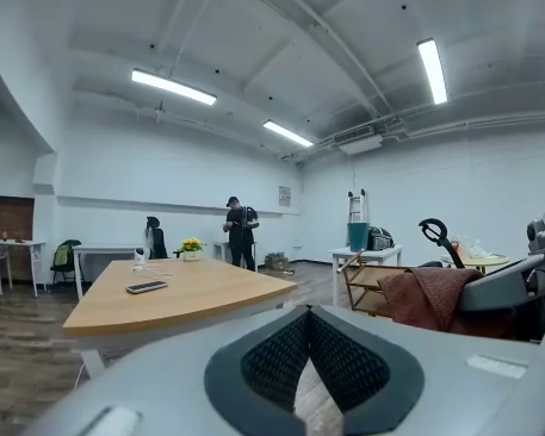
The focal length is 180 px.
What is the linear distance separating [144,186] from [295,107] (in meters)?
3.184

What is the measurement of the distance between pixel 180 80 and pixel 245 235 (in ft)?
8.999

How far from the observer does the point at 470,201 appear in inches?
81.61

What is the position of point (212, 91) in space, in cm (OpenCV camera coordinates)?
(-103.0, -202.8, 257.5)

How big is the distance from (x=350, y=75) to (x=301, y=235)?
13.877ft

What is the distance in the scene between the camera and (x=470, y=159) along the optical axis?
6.679ft

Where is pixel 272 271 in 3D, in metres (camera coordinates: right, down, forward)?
(-0.020, 1.268, 4.233)

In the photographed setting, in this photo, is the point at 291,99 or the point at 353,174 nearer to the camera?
the point at 291,99

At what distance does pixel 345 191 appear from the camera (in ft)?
13.936

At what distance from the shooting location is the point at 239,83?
2.695 meters

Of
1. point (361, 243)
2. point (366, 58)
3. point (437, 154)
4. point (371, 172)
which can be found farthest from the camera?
point (371, 172)

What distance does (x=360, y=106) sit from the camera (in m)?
2.986

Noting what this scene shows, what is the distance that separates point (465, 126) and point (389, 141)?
66.63 inches

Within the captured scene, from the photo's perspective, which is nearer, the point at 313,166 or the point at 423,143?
the point at 423,143

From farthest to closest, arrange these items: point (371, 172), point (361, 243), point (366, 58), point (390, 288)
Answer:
point (371, 172) → point (366, 58) → point (361, 243) → point (390, 288)

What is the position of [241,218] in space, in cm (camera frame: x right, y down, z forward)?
(-57.1, 1.0, 334.3)

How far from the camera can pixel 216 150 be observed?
3.846 meters

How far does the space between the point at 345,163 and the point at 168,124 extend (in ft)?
13.455

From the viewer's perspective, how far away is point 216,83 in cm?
248.2

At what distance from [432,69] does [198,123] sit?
3.799m

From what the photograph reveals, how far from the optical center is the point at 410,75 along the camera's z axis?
6.595 ft

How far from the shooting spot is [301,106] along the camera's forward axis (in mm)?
3231

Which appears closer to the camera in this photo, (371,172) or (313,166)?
(371,172)
